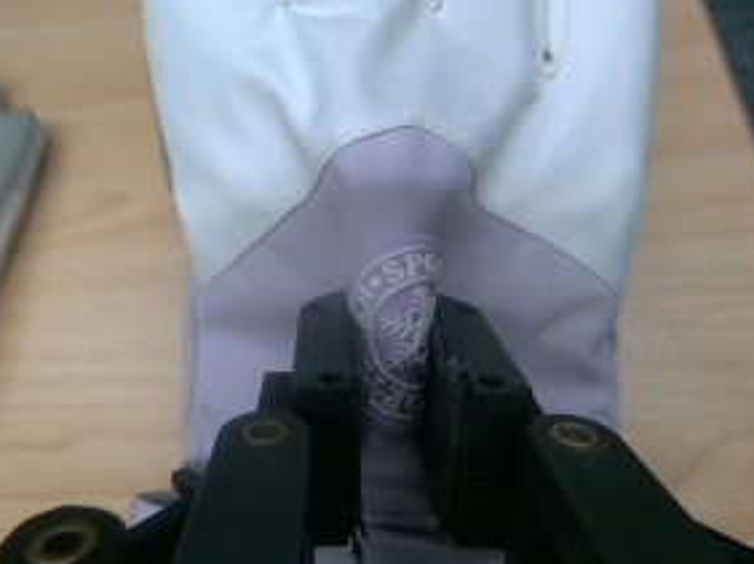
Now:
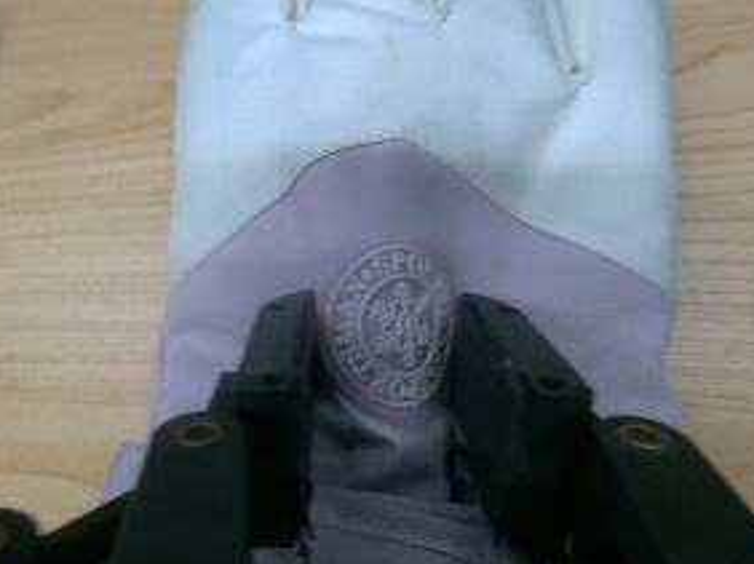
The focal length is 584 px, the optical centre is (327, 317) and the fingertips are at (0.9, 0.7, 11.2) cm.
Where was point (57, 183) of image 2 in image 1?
[124, 267]
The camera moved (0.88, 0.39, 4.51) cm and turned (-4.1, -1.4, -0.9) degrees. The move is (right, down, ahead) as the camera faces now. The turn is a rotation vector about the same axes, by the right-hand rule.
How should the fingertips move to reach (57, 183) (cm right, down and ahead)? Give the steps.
Same point in image 1: (124, 267)
Lens distortion: small
With the camera's turn undone = (124, 267) rotated by (4.1, 1.4, 0.9) degrees = (139, 222)
Shift in x = 139 - 57 = 82 px
Pixels from centre = 139 - 327 = -188 px
Depth = (focal length × move right - pixels from centre × move ahead) / shift = (584 × 0.88 - (-188) × 4.51) / 82 = (513.92 - (-847.88)) / 82 = 1361.8 / 82 = 16.6 cm
Right of the camera ≈ -7.8 cm
Down from the camera ≈ -3.9 cm
From the fingertips = (right, down, depth) - fingertips = (-7.8, -3.9, 16.6) - (0.9, 0.7, 11.2) = (-8.7, -4.6, 5.4) cm
Would the fingertips close on that exact spot? no
